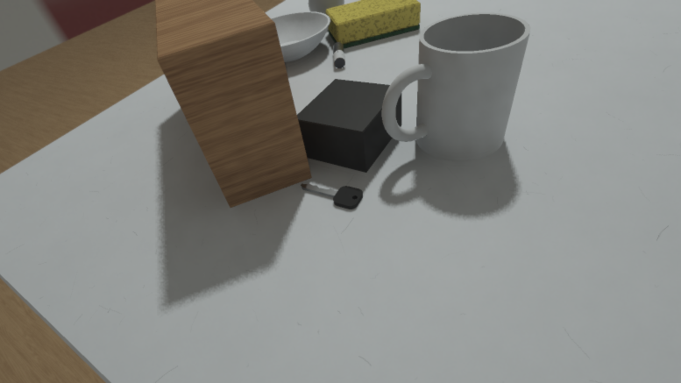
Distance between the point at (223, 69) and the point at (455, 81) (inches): 6.0in
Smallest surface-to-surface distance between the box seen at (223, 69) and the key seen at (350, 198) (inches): 0.2in
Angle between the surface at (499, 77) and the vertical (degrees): 0 degrees
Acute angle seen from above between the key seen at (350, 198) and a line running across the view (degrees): 27 degrees
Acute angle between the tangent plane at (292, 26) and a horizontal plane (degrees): 50 degrees
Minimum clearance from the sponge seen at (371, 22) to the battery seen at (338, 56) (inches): 0.3in
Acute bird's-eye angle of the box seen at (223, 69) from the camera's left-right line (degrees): 67 degrees
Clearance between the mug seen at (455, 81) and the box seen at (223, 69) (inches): 2.4in
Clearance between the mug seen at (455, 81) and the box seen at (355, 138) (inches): 0.3in
